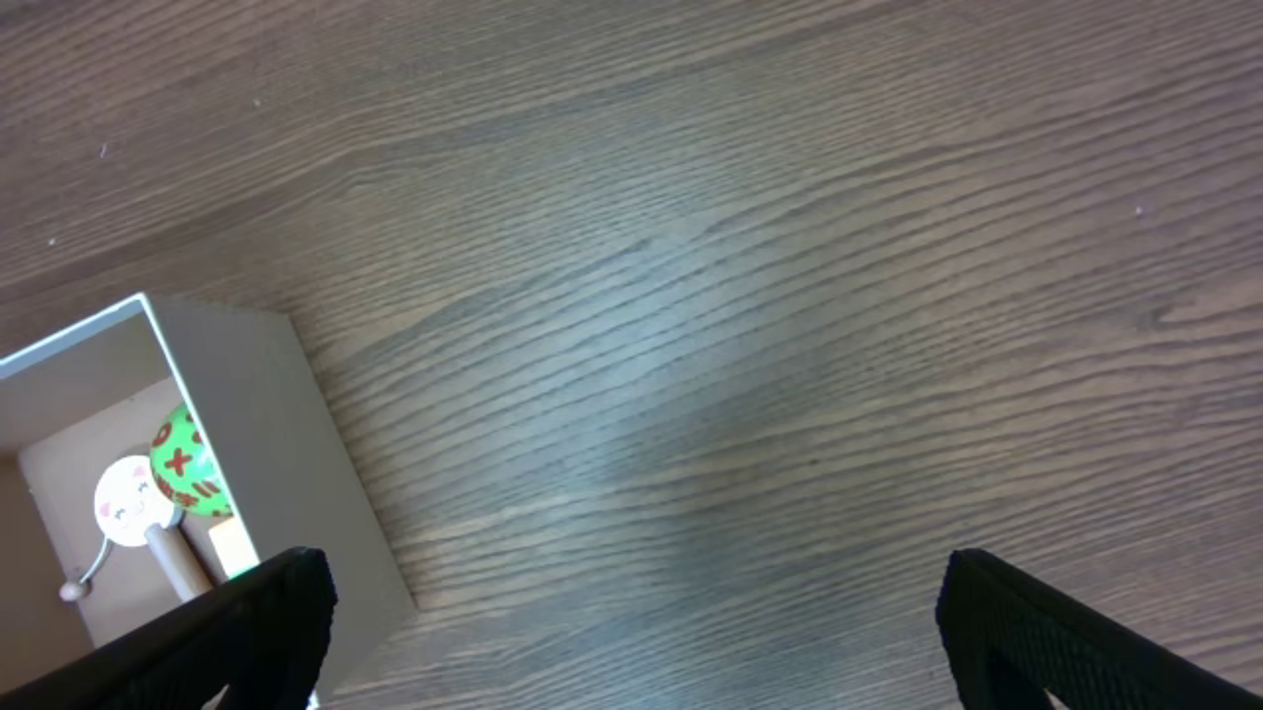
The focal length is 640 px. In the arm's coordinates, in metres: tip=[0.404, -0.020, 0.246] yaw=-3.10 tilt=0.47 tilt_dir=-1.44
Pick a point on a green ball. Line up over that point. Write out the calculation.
Green ball: pixel (186, 474)
Where the gripper would land: (649, 434)
Offset right in the picture ≈ -0.217 m
Offset up in the picture ≈ -0.016 m
Picture right, in the arm's axes = (cos(yaw), sin(yaw)) = (cos(-3.10), sin(-3.10)) = (-0.999, -0.042)
Picture up, in the arm's axes = (-sin(yaw), cos(yaw)) = (0.042, -0.999)
Move = offset right × picture right + offset up × picture up = -0.217 × (-0.999, -0.042) + (-0.016) × (0.042, -0.999) = (0.216, 0.025) m
New position = tip + move = (0.404, -0.020) + (0.216, 0.025) = (0.620, 0.005) m
Length of the move = √(0.216² + 0.025²) = 0.217 m
Lined up to begin with (within 0.02 m)? 0.217 ≥ 0.02, so no
